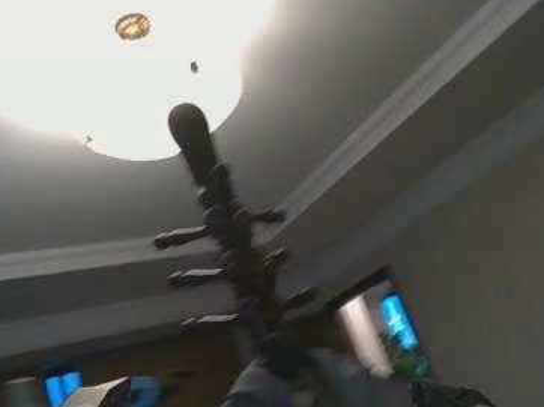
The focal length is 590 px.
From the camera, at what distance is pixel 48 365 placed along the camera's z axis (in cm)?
480.5

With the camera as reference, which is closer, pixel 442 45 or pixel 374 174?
pixel 442 45

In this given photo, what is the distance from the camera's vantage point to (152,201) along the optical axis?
136.12 inches

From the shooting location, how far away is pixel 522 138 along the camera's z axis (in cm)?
394.3

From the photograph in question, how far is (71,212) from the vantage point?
3.198 m

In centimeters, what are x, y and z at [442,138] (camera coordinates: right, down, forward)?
(108.5, -40.6, 385.2)

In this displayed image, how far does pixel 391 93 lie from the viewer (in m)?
3.342

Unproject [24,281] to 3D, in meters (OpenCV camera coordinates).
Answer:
(-1.530, 0.483, 3.536)

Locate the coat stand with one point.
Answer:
(227,244)

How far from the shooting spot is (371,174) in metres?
3.994

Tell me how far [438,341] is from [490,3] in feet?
8.722

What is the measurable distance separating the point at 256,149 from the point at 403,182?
1.460m

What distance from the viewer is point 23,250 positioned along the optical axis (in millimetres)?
3412

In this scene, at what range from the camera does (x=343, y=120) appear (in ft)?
11.186

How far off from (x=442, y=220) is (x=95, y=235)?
2528 mm

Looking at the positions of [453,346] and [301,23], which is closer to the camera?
[301,23]

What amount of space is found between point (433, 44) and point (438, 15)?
239mm
